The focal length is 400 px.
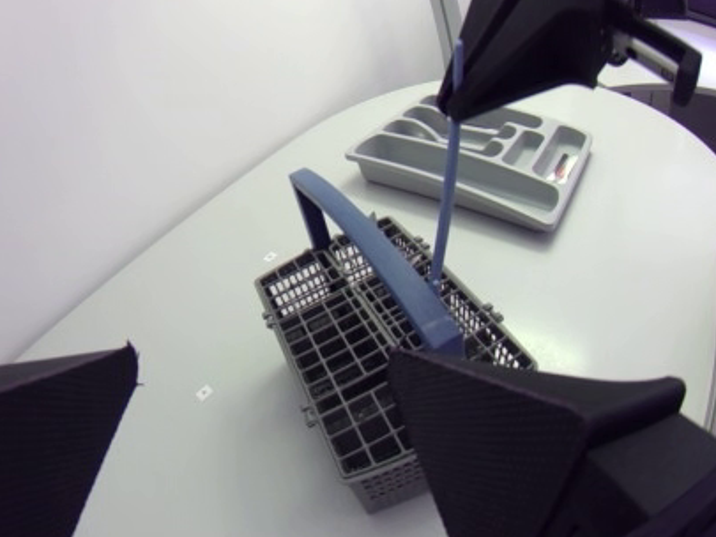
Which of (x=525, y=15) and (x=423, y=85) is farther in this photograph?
(x=423, y=85)

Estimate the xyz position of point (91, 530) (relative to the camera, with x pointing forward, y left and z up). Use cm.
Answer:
(29.4, 26.5, -29.6)

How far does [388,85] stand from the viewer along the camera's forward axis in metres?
1.129

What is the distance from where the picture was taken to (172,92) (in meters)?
0.640

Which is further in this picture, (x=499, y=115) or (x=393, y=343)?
(x=499, y=115)

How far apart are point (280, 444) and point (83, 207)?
0.534 metres

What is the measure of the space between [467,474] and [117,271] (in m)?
0.762

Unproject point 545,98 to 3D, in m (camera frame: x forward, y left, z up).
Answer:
(0.793, -0.452, 0.373)

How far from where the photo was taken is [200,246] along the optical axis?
64.5 centimetres

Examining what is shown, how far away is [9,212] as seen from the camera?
18.31 inches

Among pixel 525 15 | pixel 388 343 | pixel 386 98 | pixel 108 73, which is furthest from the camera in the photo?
pixel 386 98

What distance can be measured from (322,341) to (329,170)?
490 millimetres

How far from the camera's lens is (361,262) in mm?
355

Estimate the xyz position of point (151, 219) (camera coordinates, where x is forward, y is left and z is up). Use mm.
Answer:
(688, 392, 93)

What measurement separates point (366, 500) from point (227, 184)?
70.3cm

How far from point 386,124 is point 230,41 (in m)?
0.364

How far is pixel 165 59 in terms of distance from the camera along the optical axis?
1.981 ft

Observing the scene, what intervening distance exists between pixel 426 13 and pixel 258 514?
1451 millimetres

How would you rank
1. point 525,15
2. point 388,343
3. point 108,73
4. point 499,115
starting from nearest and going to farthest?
1. point 525,15
2. point 388,343
3. point 108,73
4. point 499,115

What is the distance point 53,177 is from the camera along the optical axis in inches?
20.21

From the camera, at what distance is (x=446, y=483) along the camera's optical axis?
7.8cm

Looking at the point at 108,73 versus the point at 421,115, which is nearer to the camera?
the point at 108,73

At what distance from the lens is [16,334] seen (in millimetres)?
522
